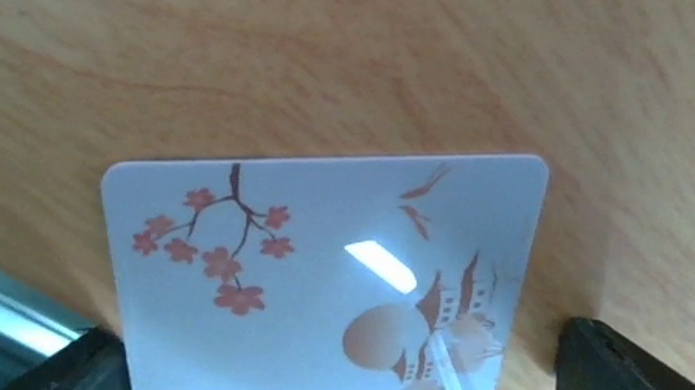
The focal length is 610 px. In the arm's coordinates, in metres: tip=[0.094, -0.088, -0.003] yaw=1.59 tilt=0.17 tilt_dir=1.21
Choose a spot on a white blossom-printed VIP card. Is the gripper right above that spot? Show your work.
White blossom-printed VIP card: at (319, 305)
Spot straight below the gripper: (355, 353)
Offset right in the image ≈ -0.006 m
Offset up in the image ≈ 0.017 m
Image right, in the arm's axes = (cos(yaw), sin(yaw)) = (cos(1.59), sin(1.59)) = (-0.019, 1.000)
Image up, in the arm's axes = (-sin(yaw), cos(yaw)) = (-1.000, -0.019)
Move = offset right * image right + offset up * image up = -0.006 * (-0.019, 1.000) + 0.017 * (-1.000, -0.019) = (-0.017, -0.006) m
Target = tip + move = (0.094, -0.088) + (-0.017, -0.006) = (0.077, -0.094) m
Distance to move = sqrt((-0.017)^2 + (-0.006)^2) = 0.018 m
Lined up (within 0.02 m)? 0.018 < 0.02, so yes
